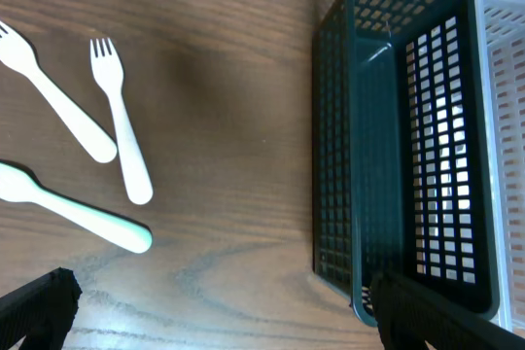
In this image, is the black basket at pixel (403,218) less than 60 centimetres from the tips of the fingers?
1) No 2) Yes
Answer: 2
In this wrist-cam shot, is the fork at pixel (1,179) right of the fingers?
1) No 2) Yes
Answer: 1
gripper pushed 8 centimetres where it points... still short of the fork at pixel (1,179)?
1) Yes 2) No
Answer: 1
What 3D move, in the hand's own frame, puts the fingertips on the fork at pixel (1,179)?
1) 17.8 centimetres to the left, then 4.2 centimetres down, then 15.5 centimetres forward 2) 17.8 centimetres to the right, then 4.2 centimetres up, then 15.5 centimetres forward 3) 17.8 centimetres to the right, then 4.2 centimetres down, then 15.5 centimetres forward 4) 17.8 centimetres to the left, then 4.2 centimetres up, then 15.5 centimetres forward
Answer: 1
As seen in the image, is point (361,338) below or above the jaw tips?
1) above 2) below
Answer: 2
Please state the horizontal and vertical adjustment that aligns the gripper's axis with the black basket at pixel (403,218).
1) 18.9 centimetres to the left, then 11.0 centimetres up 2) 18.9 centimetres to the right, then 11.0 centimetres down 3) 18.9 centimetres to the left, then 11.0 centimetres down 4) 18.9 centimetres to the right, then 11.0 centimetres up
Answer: 2
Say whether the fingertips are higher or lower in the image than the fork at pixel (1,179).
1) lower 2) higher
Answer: 1
